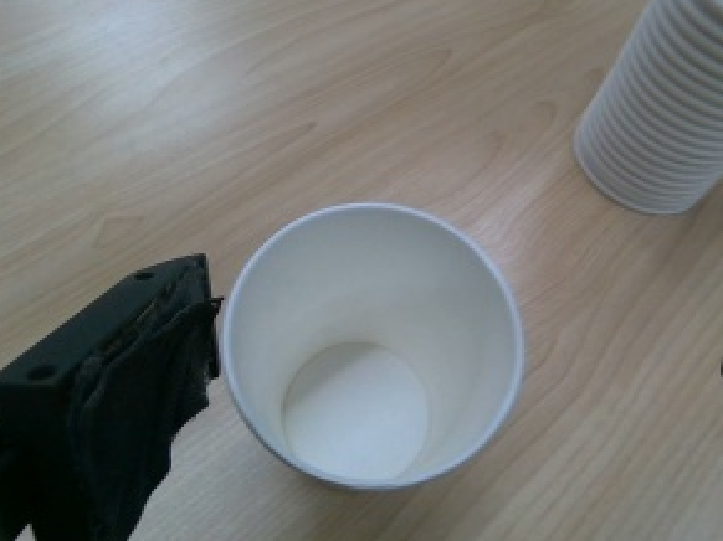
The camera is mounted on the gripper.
> Work out how far the cup at (373, 343) is from the camera's viewpoint. Use centimetres. Return JSON.
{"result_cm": 21.2}
> The point at (242, 33) closer than 20 centimetres to the lens? Return JSON.
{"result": false}
> How far is the point at (634, 500) from where the picture was taken? Use centimetres. Return JSON.
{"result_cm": 18.7}
> Is the point at (706, 172) less than 9.4 centimetres from the camera? Return JSON.
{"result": false}
> Now determine: the point at (644, 385) or the point at (272, 85), which is farther from the camera? Return JSON.
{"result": "point at (272, 85)"}
